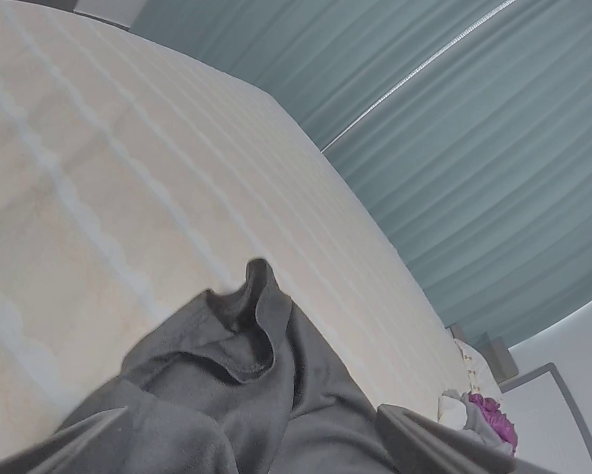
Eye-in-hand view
distance camera to the spot at pixel (126, 338): 124 millimeters.
the spot at pixel (382, 380) camera distance: 340 millimeters.
estimated depth of the spot at pixel (302, 253): 371 millimeters.
viewer distance to the spot at pixel (190, 203): 245 millimeters.
estimated depth of the spot at pixel (250, 373): 159 millimeters.
distance camera to the spot at pixel (461, 367): 1014 millimeters.
